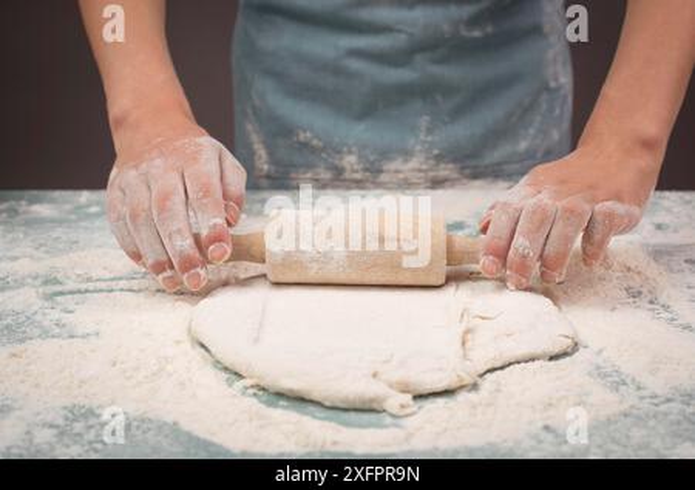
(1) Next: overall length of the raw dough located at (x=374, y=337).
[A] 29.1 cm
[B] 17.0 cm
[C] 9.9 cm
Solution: A
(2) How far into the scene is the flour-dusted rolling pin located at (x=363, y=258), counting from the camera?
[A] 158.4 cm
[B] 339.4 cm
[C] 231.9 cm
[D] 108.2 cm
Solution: D
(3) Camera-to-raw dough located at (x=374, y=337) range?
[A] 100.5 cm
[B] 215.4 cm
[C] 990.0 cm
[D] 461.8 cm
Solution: A
